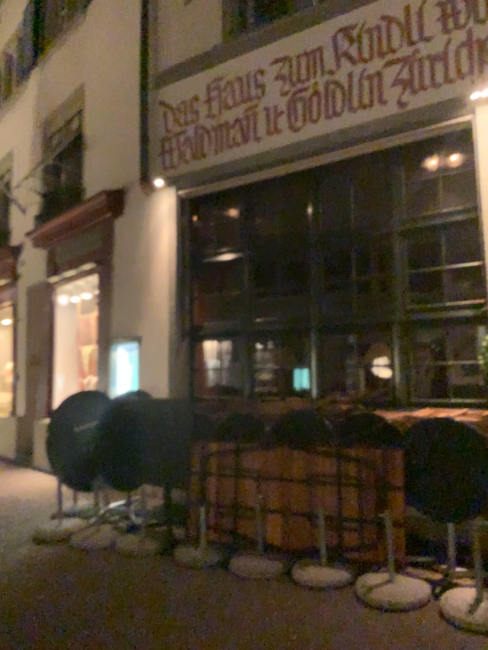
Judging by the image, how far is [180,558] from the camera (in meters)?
4.13

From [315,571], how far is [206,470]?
1256 mm

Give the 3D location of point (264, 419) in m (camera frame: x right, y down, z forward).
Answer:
(0.18, 0.86, 4.67)

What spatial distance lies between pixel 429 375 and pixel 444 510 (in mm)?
1317

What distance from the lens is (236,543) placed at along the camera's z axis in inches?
167

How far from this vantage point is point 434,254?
4758 millimetres

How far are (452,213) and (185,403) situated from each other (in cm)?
283

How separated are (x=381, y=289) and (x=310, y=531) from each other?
2193 millimetres

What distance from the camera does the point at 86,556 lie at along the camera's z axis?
430cm

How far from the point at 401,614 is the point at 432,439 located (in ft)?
3.68

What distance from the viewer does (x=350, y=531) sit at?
151 inches

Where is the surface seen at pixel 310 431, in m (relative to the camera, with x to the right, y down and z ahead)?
(0.51, 0.86, 4.18)

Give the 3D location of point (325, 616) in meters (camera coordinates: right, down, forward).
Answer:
(0.47, 1.72, 3.17)

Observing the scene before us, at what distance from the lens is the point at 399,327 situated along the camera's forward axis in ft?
16.0

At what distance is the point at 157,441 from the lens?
16.4 ft

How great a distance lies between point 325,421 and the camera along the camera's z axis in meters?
4.20

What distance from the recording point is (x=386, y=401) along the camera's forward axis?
477cm

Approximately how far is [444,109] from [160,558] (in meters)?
4.27
